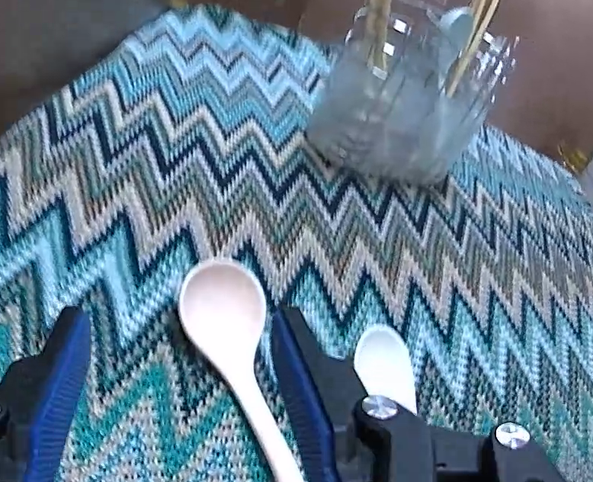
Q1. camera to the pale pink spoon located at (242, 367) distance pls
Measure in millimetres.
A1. 231 millimetres

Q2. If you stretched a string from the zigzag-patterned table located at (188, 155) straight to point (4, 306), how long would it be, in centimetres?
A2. 17.4 centimetres

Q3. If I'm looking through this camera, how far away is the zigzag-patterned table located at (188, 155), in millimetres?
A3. 328 millimetres

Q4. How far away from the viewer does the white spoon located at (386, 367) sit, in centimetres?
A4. 25.7 centimetres

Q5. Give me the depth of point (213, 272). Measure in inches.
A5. 9.4 inches

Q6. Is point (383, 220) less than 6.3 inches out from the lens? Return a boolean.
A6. False

